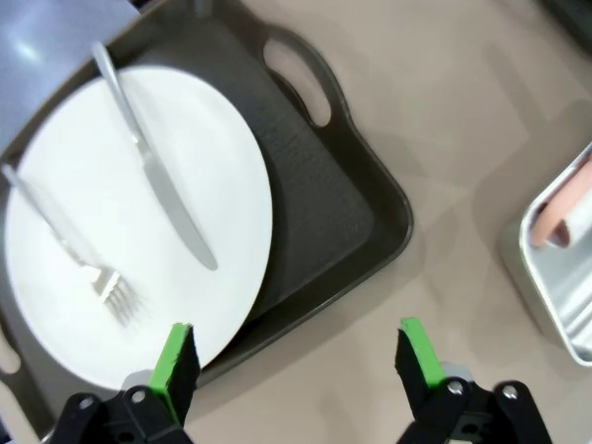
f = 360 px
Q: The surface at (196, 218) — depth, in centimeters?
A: 25.0 centimeters
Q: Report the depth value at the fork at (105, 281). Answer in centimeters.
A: 25.4 centimeters
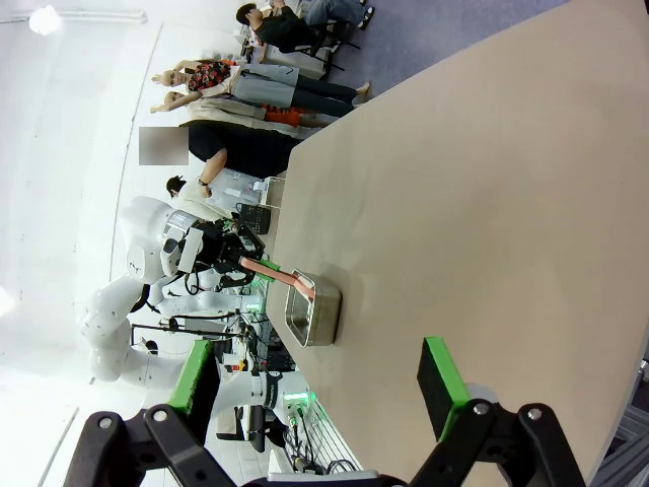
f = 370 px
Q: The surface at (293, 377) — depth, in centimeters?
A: 114.9 centimeters
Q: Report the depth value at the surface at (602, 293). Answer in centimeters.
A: 21.2 centimeters
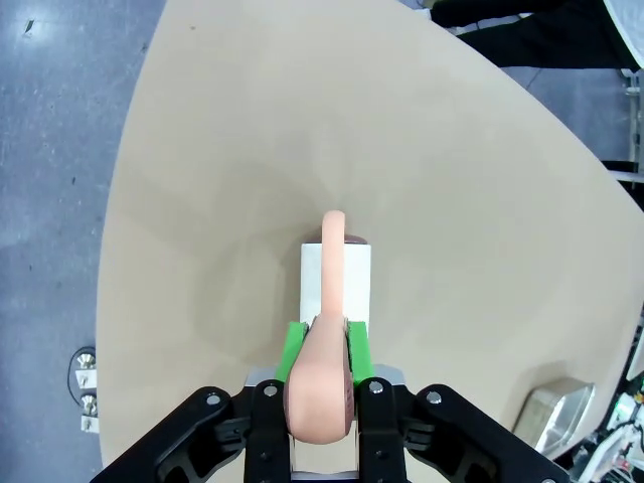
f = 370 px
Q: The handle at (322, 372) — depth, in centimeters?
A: 10.8 centimeters
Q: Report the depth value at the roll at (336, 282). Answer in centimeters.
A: 15.8 centimeters
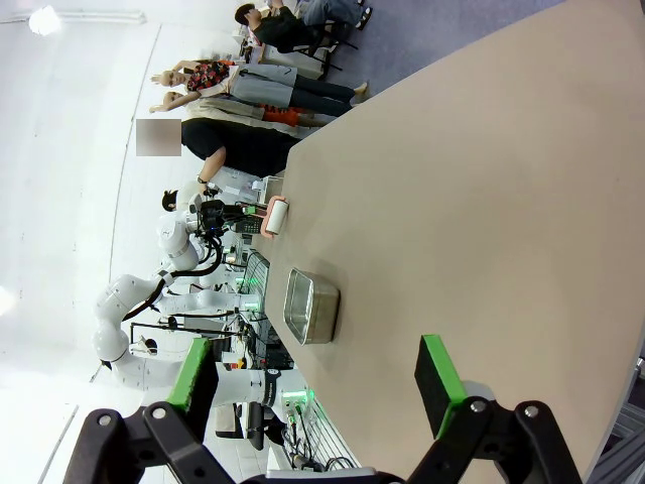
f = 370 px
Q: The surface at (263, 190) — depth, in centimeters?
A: 234.0 centimeters
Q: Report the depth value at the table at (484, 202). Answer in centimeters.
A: 34.6 centimeters
